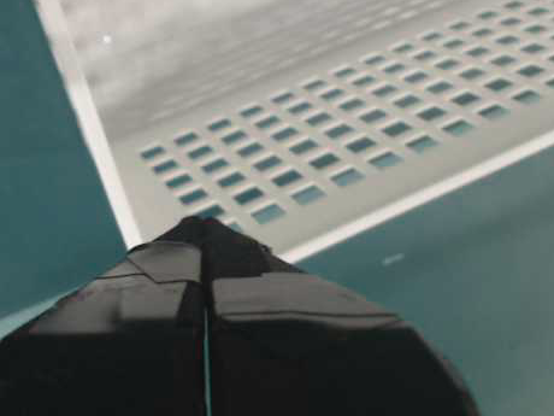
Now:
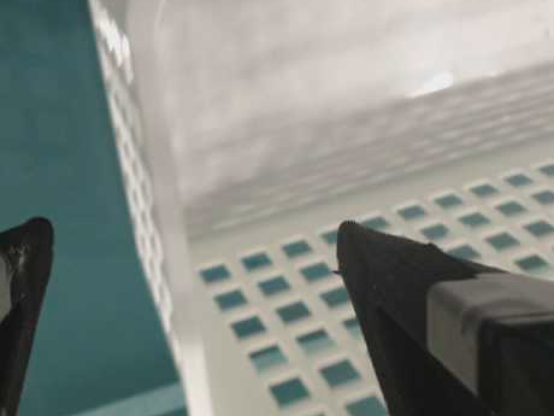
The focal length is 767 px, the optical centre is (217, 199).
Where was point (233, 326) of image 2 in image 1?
[166, 185]
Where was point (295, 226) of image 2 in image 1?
[219, 109]
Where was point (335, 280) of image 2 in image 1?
[250, 141]
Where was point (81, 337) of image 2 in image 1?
[50, 229]
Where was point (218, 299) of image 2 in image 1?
[155, 170]
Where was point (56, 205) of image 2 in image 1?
[10, 114]
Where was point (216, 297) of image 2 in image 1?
[153, 169]
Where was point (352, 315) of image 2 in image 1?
[263, 162]
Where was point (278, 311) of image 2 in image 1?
[203, 170]
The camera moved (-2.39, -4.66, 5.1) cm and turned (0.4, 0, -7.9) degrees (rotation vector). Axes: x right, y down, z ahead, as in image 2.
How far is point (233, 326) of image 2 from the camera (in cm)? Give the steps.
In image 1: (166, 185)
Lens distortion: small
Without the rotation = (166, 185) rotated by (-0.4, 0, 7.9) degrees = (168, 183)
Shift in y = 183 - 326 = -143 px
Pixels from centre = 183 - 199 = -16 px
Depth = (focal length × move down - pixels from centre × move ahead) / shift = (767 × (-4.66) - (-16) × 5.1) / (-143) = (-3574.22 - (-81.6)) / (-143) = -3492.62 / (-143) = 24.4 cm
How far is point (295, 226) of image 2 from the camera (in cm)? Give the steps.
In image 1: (219, 109)
Lens distortion: small
Without the rotation = (219, 109) rotated by (-0.4, 0, 7.9) degrees = (231, 116)
Shift in y = 116 - 226 = -110 px
Pixels from centre = 116 - 199 = -83 px
Depth = (focal length × move down - pixels from centre × move ahead) / shift = (767 × (-4.66) - (-83) × 5.1) / (-110) = (-3574.22 - (-423.3)) / (-110) = -3150.92 / (-110) = 28.6 cm
